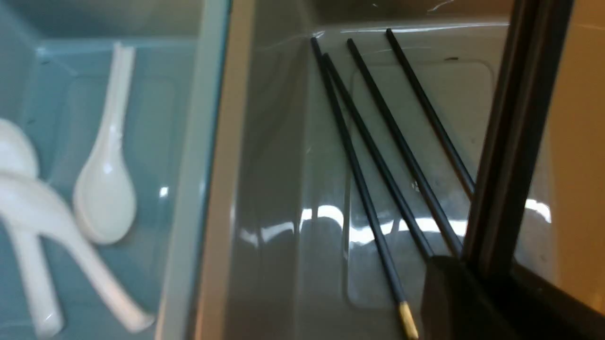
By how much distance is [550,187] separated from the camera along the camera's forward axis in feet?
0.884

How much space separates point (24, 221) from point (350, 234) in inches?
9.25

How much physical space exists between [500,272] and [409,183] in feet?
0.635

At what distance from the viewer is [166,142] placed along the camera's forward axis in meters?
0.323

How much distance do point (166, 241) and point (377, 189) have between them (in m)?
0.153

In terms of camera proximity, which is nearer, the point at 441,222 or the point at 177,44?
the point at 441,222

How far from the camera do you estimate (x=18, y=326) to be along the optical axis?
30.9 centimetres

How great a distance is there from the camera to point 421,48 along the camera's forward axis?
30.7 cm

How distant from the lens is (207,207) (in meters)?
0.215

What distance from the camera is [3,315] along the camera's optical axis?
1.024ft

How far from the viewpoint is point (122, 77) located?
33.3 cm

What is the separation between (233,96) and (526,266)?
20.1 centimetres

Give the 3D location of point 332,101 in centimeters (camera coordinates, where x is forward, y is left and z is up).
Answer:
(30.5, -1.5, 5.5)

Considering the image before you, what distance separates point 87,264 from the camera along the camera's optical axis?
0.305m

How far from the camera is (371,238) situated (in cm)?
28.2

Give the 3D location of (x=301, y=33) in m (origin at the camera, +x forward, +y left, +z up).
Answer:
(0.315, 0.007, 0.106)

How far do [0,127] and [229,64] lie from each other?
0.206m

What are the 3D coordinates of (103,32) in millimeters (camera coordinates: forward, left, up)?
(347, 168, 117)

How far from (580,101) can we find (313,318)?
0.213m

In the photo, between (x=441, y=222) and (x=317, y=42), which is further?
(x=317, y=42)

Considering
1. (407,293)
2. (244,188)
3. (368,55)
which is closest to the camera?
(244,188)

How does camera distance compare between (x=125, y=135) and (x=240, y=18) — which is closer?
(x=240, y=18)

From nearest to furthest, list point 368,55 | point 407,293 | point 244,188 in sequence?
point 244,188
point 407,293
point 368,55
